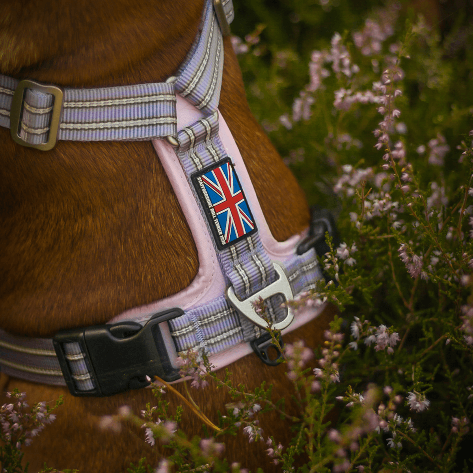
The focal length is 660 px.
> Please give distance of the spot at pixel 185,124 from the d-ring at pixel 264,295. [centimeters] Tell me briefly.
Around 9.2 cm, point to point.
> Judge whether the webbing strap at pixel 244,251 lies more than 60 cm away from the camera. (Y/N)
N.
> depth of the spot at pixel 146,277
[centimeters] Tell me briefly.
That's 32.2 cm.
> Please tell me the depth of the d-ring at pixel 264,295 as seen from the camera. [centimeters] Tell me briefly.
Roughly 33.1 cm.
